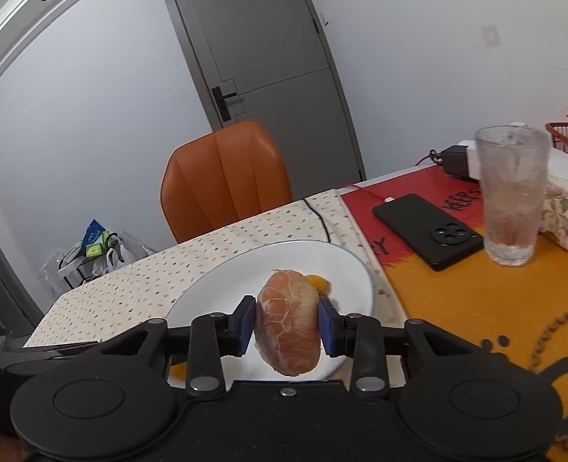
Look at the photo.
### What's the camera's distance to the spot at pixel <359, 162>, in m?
1.921 m from the camera.

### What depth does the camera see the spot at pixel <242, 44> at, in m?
Around 1.505 m.

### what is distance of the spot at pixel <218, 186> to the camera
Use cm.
The camera is 100.9 cm from the spot at pixel <218, 186>.

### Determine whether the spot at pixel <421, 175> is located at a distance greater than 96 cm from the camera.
No

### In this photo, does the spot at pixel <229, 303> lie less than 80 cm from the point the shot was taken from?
Yes

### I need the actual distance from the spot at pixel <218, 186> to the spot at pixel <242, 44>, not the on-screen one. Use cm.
Roughly 114.3 cm in a straight line.

